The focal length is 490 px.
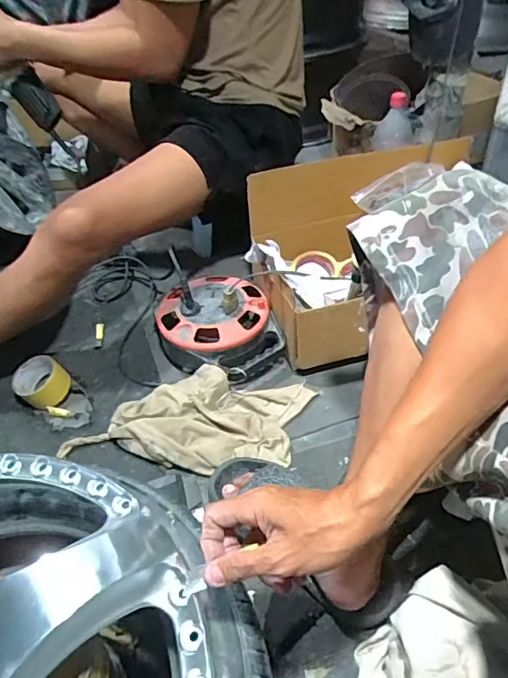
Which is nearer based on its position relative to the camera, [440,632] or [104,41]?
[440,632]

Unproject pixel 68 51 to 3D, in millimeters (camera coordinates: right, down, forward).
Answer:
(-332, -514, 906)

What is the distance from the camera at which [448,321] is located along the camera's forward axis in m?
0.369

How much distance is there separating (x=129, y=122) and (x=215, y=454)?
82.7cm

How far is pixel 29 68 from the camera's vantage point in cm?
96.1

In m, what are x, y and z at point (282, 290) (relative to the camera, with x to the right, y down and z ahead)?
(0.048, -0.079, 0.811)

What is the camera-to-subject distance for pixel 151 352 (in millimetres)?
963

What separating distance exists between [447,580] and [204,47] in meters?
0.926

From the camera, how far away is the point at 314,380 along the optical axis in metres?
0.875

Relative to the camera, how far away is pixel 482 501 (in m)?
0.393

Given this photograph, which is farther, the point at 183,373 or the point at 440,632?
the point at 183,373

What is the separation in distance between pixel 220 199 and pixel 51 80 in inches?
16.62

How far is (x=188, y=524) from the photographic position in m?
0.513

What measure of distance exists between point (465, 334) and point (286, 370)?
21.98 inches

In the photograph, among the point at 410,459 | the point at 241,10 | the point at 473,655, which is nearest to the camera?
the point at 410,459

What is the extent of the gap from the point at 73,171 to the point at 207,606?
1356mm

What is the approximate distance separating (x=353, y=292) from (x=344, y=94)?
0.901 meters

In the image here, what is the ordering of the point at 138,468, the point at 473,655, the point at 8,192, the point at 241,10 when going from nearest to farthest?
the point at 473,655
the point at 138,468
the point at 241,10
the point at 8,192

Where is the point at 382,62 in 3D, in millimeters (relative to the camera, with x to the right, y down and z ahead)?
(360, -773, 1408)

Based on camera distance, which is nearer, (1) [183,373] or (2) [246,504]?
(2) [246,504]

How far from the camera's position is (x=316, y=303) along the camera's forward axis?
32.06 inches

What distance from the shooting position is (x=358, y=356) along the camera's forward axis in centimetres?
88.0

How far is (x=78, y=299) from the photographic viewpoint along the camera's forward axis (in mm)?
1083
